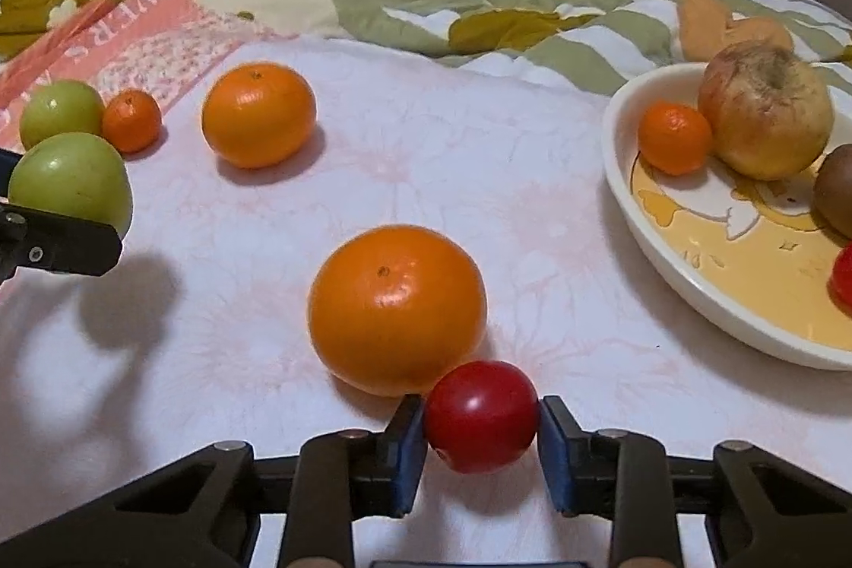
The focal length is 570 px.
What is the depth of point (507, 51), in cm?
64.5
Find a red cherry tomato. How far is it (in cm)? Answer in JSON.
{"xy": [482, 417], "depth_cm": 13.3}
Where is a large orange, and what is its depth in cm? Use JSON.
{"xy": [396, 318], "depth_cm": 16.9}
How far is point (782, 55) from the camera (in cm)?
24.5
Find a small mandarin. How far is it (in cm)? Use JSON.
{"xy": [132, 121], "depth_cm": 26.5}
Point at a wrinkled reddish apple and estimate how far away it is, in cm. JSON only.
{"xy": [765, 109], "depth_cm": 23.4}
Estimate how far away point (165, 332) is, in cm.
20.8
